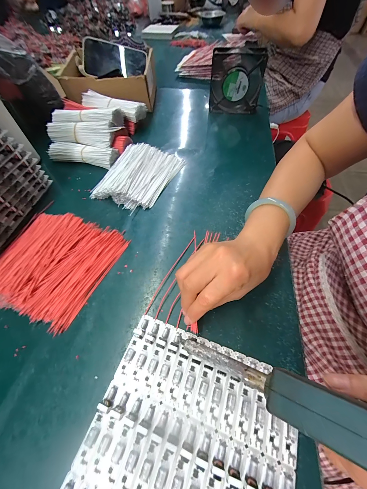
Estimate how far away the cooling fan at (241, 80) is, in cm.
47.4
